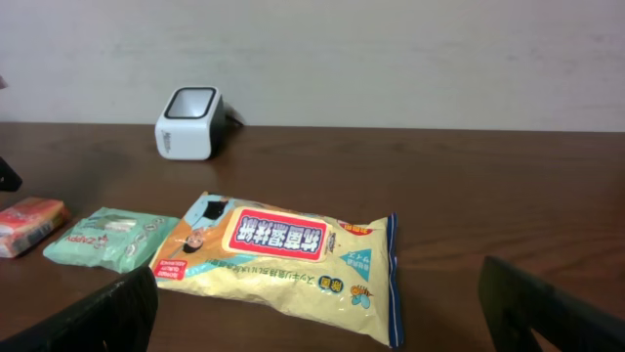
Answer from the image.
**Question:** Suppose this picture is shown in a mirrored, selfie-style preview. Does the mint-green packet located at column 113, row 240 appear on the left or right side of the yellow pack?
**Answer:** Right.

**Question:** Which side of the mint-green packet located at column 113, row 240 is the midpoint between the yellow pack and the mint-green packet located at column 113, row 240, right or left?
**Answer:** Right.

